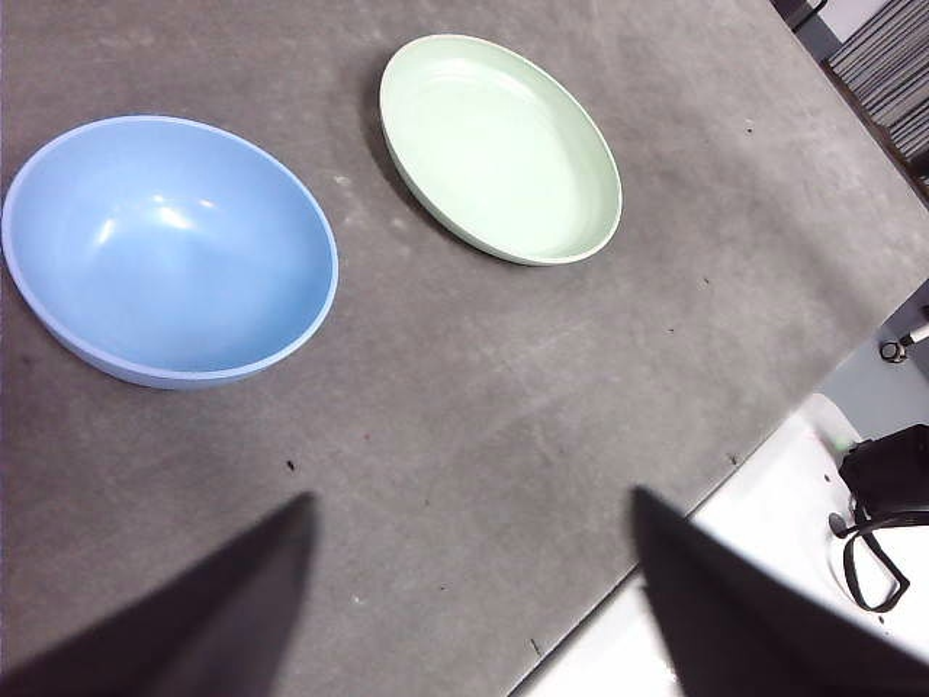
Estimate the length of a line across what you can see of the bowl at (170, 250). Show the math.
Real size ≈ 13.7 cm
Edge pixels: (37, 314), (300, 183)
Size in the image = √((300 − 37)² + (314 − 183)²) = 294 px
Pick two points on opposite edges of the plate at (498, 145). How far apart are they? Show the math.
Real size ≈ 19.9 cm
Edge pixels: (397, 50), (598, 252)
Size in the image = √((598 − 397)² + (252 − 50)²) = 285 px
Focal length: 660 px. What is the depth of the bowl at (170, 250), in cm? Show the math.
Depth = focal length × real size ÷ size in the image = 660 × 13.7 ÷ 294 = 30.8 cm
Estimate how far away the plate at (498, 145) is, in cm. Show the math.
Depth = focal length × real size ÷ size in the image = 660 × 19.9 ÷ 285 = 46.1 cm
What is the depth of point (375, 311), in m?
0.389
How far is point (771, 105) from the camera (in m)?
0.778
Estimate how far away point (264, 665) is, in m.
0.101
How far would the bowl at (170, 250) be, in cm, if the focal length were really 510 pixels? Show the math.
Depth = focal length × real size ÷ size in the image = 510 × 13.7 ÷ 294 = 23.8 cm
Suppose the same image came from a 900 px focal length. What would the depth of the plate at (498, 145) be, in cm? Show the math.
Depth = focal length × real size ÷ size in the image = 900 × 19.9 ÷ 285 = 62.8 cm
